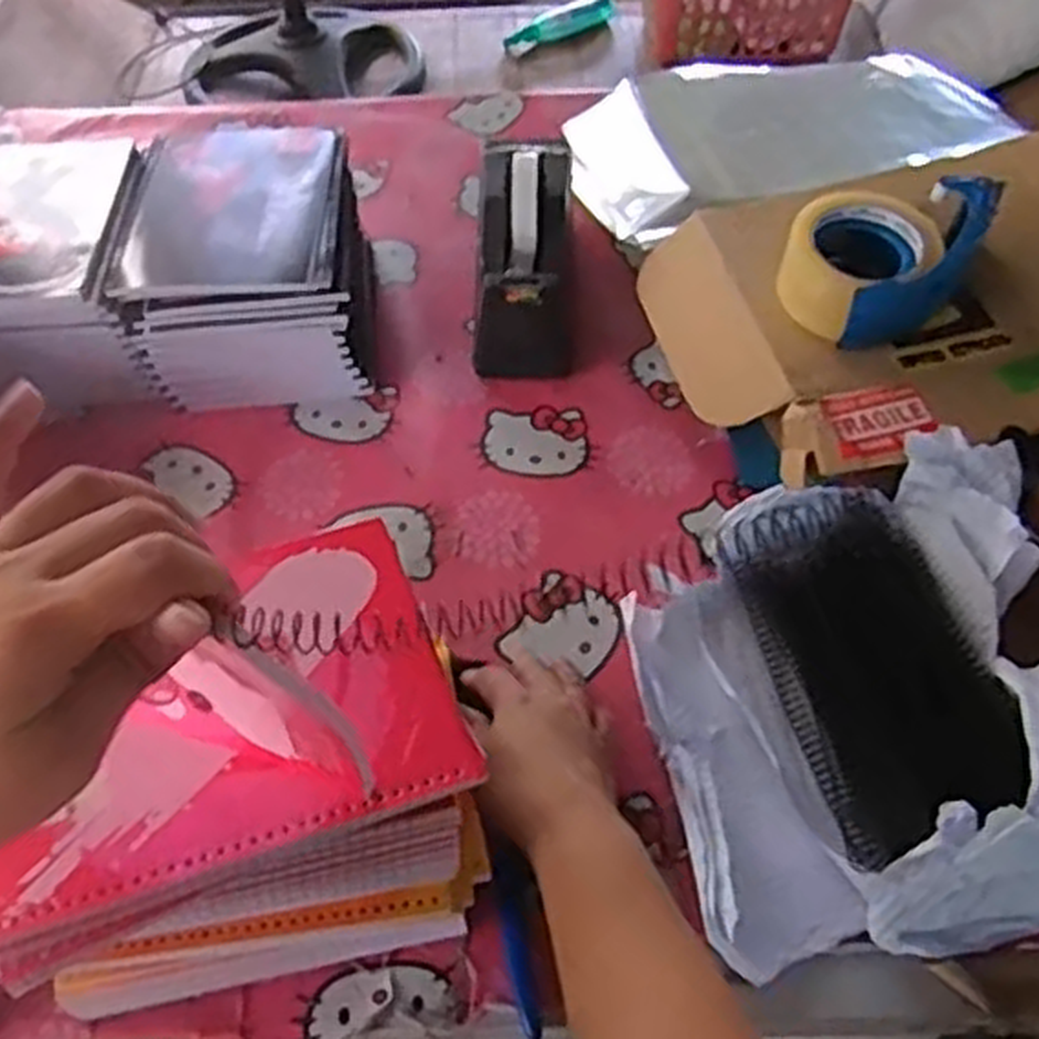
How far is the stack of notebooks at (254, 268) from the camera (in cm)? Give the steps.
Opposite edges: (238, 126), (238, 407)
True size ≈ 22.6 cm
Apparent size = 407 - 126 = 281 px
Focal length ≈ 1040 px
Distance from the camera = focal length × true size / apparent size = 1040 × 22.6 / 281 = 83.6 cm
